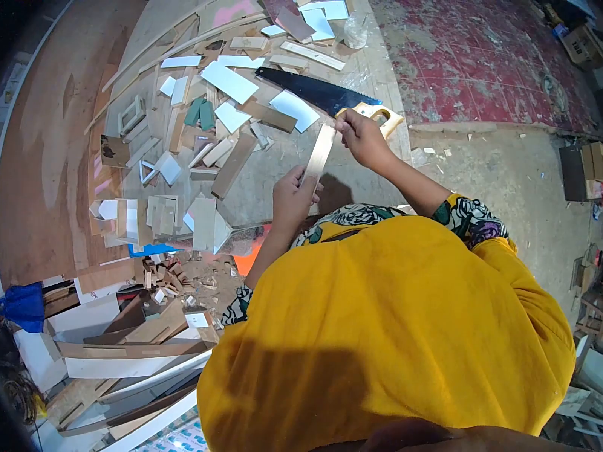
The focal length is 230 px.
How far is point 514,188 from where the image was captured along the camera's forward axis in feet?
3.525

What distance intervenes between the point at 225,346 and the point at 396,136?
571mm

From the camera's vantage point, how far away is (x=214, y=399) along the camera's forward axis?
179 millimetres

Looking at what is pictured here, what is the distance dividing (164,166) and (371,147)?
0.611m

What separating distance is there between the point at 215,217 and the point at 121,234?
41.0cm

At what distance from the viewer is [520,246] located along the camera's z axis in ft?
3.561

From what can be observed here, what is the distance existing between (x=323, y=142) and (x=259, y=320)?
0.296 m

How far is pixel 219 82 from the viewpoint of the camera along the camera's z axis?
1.789ft

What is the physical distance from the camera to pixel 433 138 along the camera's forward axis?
1118 millimetres

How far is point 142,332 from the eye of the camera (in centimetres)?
108.4

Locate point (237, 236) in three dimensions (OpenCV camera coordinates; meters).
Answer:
(-0.194, 0.029, 0.685)

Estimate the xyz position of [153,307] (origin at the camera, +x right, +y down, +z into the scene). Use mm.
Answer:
(-1024, 535, 1276)

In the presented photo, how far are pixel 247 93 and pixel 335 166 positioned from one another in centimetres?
30.8

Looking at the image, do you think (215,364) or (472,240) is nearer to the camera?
(215,364)

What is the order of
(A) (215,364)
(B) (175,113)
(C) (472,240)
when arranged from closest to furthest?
1. (A) (215,364)
2. (C) (472,240)
3. (B) (175,113)

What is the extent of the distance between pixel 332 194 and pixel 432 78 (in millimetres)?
1130

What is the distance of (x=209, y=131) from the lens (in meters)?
0.584

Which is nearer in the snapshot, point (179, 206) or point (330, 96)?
point (330, 96)

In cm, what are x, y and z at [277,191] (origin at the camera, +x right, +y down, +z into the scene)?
(-4.1, -5.7, 38.4)

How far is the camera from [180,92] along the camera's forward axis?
576 millimetres

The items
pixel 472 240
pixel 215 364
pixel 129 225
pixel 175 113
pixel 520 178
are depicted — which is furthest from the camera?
pixel 520 178

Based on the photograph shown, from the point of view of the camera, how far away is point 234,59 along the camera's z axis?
55.6 cm

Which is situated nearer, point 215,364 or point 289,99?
point 215,364
